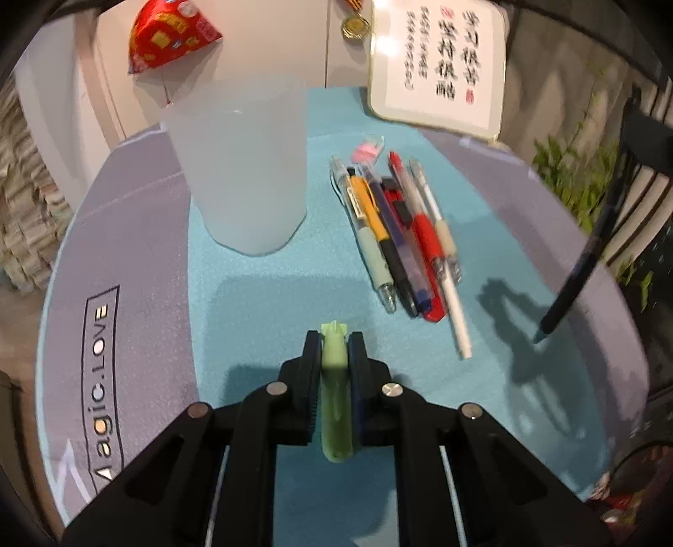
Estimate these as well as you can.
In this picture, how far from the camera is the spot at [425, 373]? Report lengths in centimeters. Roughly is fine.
12 cm
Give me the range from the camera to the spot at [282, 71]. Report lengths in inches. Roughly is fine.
17 in
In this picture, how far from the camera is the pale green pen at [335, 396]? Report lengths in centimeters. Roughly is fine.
11 cm
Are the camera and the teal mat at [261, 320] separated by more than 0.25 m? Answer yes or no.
no
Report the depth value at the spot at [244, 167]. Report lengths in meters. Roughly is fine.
0.10 m
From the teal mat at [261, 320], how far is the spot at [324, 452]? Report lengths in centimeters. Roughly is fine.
8 cm
